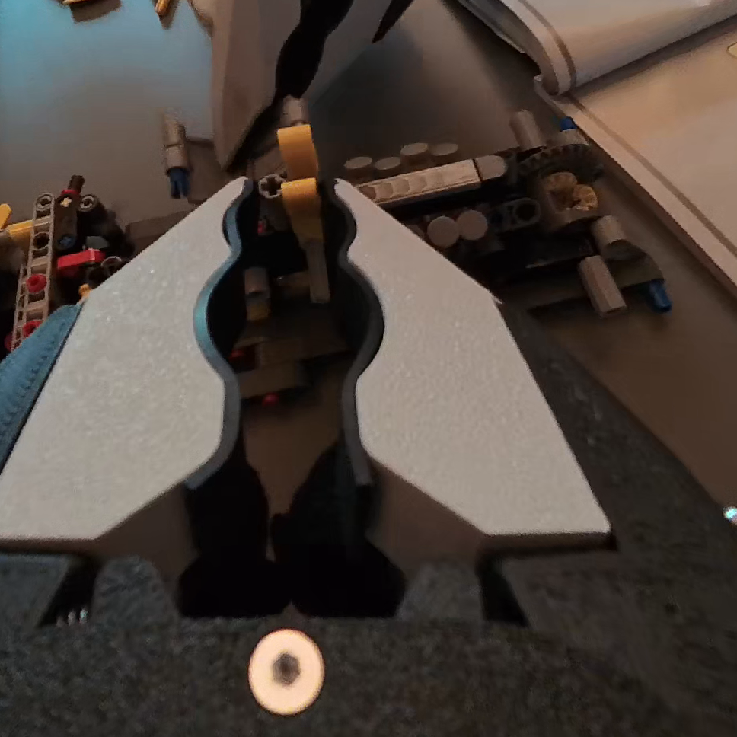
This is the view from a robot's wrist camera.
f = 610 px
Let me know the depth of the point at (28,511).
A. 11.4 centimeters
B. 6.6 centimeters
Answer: B
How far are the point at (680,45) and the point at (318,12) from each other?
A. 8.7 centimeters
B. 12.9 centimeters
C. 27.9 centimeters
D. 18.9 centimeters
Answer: B
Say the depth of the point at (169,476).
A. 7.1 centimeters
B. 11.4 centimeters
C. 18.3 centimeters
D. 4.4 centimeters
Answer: A
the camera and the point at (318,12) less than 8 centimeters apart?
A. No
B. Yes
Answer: A
